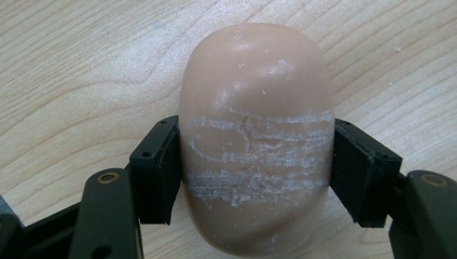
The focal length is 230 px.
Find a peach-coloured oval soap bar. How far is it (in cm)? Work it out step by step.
Pixel: (258, 126)
Edges: (181, 139), (332, 139)
Size in the image = 332 - 181 = 151 px
Physical size: about 4.7 cm
Depth = focal length * physical size / size in the image = 230 * 4.7 / 151 = 7.2 cm
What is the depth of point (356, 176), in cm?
6.8
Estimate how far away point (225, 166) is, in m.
0.070
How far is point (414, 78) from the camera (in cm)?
9.6
